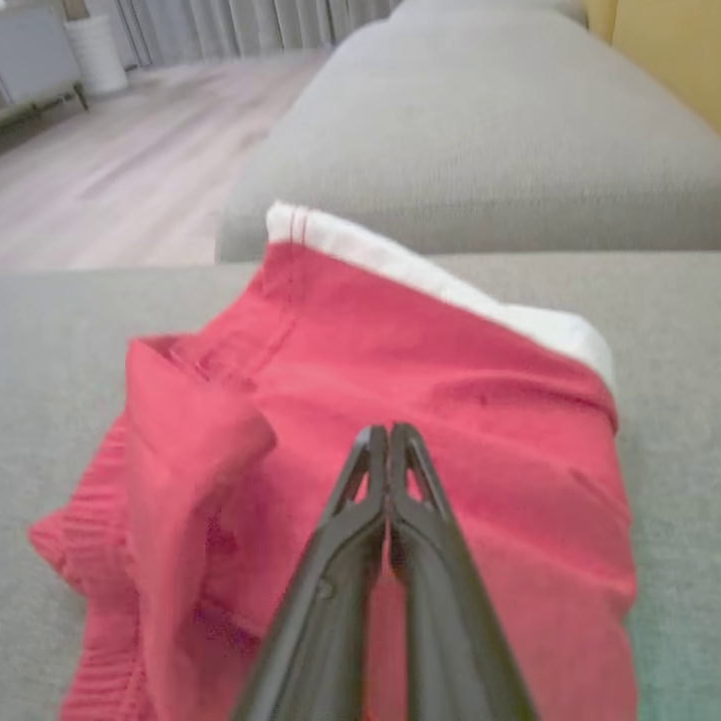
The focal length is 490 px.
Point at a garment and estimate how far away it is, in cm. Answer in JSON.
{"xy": [343, 348], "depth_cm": 17.5}
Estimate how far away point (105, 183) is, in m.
1.67
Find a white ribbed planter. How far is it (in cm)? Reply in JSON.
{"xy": [89, 31], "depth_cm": 255.1}
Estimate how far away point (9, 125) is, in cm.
251.9
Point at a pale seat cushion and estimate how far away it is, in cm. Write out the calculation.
Location: (477, 133)
Edges: (269, 137), (709, 128)
Size in the image = sqrt((709 - 269)^2 + (137 - 128)^2) = 440 px
Real size: about 50.1 cm
Distance = focal length * real size / size in the image = 490 * 50.1 / 440 = 55.8 cm
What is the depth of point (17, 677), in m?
0.14
